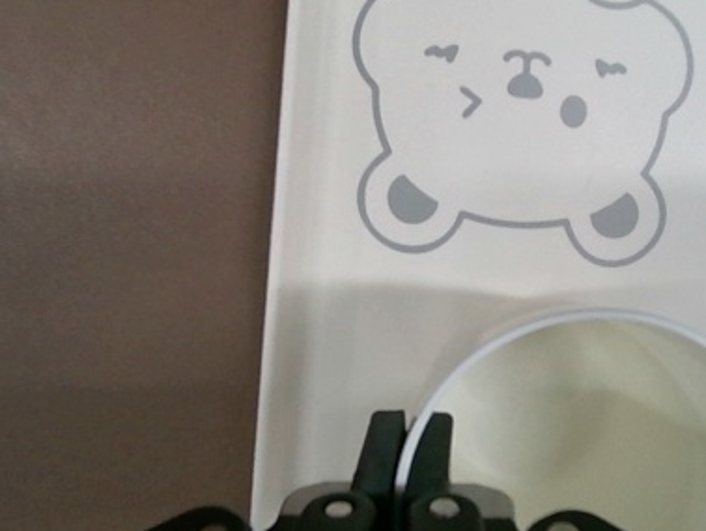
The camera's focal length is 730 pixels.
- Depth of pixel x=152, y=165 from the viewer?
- Its depth is about 22.0 cm.
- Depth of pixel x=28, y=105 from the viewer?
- Its depth is about 22.0 cm.
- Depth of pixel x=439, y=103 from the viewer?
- Its depth is about 21.1 cm.
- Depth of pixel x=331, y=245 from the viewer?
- Its depth is about 21.7 cm.
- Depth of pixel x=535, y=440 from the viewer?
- Its depth is about 21.3 cm.
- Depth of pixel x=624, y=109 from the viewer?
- Its depth is about 20.9 cm.
